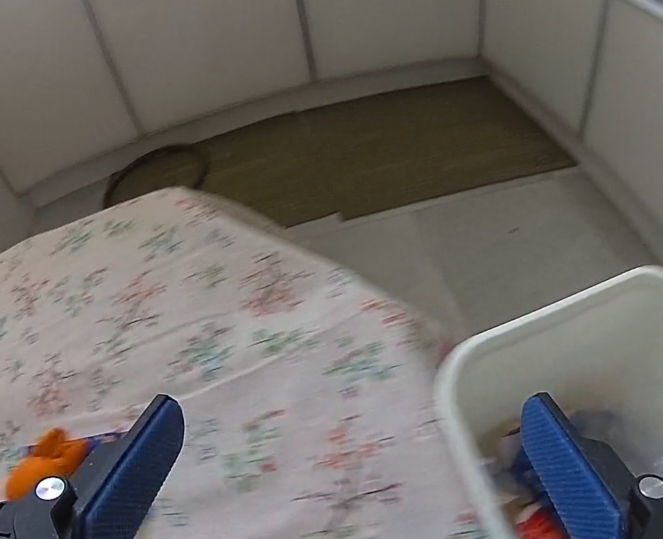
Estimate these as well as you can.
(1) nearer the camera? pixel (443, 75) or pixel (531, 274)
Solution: Pixel (531, 274)
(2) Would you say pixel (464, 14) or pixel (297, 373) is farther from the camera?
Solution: Pixel (464, 14)
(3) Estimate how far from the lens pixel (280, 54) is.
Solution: 31.5 inches
